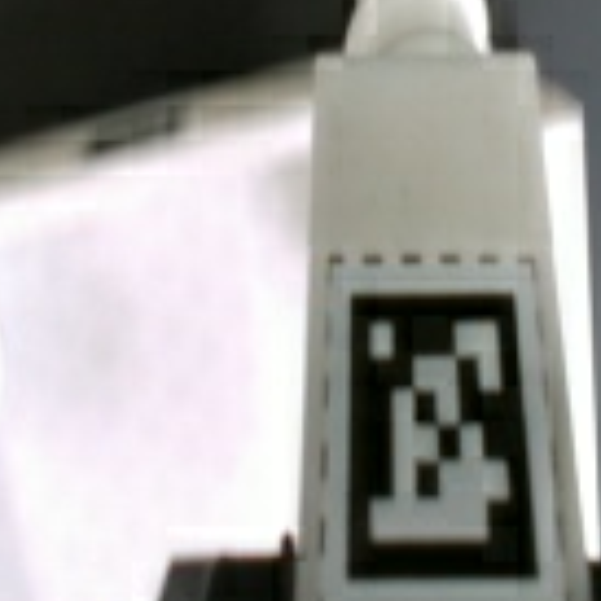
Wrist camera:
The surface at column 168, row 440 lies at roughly 19.6 centimeters from the camera.
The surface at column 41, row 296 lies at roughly 18.6 centimeters from the camera.
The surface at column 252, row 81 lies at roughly 17.5 centimeters from the camera.
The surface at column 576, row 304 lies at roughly 16.6 centimeters from the camera.
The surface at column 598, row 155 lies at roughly 18.6 centimeters from the camera.
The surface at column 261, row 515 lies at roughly 20.2 centimeters from the camera.
